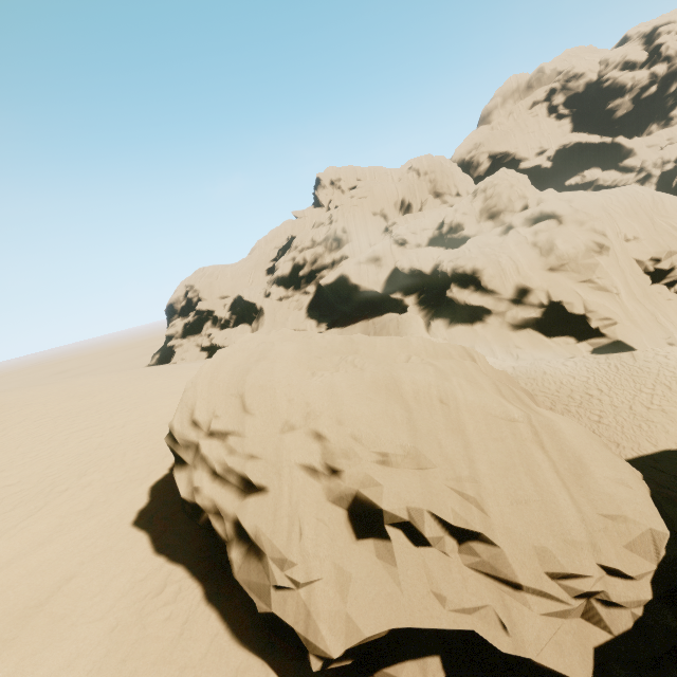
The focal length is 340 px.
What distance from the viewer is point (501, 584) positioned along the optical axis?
463 cm

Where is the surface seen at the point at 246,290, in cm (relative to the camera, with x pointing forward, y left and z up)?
(5241, 1417, 745)

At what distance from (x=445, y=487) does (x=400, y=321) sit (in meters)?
24.9

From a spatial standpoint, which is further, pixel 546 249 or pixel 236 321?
pixel 236 321

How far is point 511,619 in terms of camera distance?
4.38 meters

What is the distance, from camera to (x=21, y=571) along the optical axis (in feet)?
21.7

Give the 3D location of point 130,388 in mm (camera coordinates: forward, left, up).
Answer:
(18844, 11571, -2797)

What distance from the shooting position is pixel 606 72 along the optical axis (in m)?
58.9

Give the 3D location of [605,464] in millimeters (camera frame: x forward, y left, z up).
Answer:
(5414, -4272, -2022)

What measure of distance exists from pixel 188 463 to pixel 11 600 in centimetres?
370

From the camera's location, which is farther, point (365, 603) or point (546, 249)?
point (546, 249)

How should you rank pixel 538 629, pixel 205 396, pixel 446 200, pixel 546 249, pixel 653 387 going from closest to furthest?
pixel 538 629 → pixel 205 396 → pixel 653 387 → pixel 546 249 → pixel 446 200

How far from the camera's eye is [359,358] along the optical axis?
775 cm

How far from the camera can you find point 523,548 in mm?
4621

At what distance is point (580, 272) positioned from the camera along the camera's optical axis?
20281 mm

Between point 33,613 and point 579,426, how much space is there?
10226 mm

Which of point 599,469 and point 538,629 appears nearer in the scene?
point 538,629

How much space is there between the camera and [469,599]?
4520 millimetres

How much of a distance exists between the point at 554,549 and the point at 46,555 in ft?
31.1

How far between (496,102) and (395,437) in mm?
87770

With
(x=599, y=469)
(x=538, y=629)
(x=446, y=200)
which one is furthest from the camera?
(x=446, y=200)

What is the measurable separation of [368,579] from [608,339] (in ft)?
59.6

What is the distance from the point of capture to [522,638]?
4.29 m
